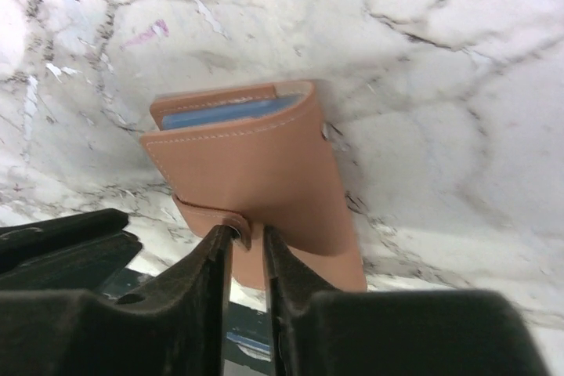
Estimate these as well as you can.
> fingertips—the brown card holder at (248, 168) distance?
Looks like 3.8 centimetres.
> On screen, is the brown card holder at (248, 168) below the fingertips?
No.
